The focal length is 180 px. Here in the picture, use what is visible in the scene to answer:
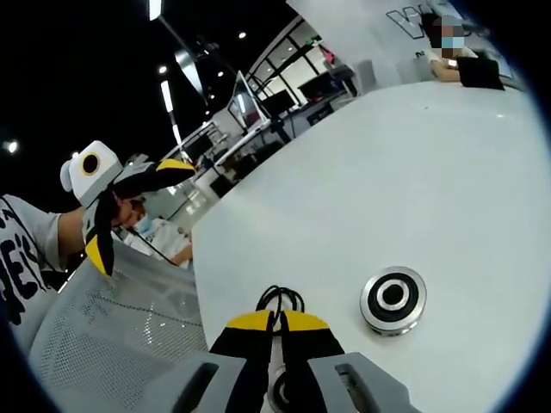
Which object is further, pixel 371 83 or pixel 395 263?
pixel 371 83

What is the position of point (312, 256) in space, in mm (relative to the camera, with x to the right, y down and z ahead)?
(35, 37, 172)

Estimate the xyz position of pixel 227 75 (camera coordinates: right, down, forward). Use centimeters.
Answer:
(-106.5, -311.2, 291.5)

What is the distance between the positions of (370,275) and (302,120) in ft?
6.572

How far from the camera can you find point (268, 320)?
0.085m

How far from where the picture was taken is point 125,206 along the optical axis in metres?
0.198

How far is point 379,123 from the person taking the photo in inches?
13.28

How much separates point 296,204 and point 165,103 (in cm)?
322.6

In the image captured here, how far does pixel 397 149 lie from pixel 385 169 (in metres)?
0.062

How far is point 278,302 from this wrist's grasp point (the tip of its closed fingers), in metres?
0.029

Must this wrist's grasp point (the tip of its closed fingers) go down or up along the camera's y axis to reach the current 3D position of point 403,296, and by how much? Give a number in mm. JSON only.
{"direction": "up", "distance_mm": 19}

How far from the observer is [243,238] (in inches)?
11.16

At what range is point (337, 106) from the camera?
171.2 cm

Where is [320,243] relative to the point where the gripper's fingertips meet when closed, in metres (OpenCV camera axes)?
(0.040, -0.037, 0.054)

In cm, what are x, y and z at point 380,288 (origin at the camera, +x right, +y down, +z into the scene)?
(6.1, 4.1, 9.0)

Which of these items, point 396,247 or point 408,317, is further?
point 396,247

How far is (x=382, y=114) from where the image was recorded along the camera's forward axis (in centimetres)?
36.9

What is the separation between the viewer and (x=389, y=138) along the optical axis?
260 millimetres

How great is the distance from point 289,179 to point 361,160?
152mm

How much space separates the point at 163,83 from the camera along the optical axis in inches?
62.60

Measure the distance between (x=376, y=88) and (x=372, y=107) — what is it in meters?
1.445

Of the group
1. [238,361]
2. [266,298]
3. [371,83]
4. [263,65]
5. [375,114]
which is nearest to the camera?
[238,361]

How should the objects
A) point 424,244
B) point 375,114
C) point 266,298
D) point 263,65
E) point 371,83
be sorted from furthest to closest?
point 263,65 > point 371,83 > point 375,114 > point 266,298 > point 424,244

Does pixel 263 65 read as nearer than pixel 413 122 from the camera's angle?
No

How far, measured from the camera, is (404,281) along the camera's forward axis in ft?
0.272

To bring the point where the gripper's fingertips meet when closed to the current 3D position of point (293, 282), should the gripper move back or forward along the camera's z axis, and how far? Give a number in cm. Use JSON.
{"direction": "forward", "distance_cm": 3.6}

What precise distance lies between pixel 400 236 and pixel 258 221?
0.218 m
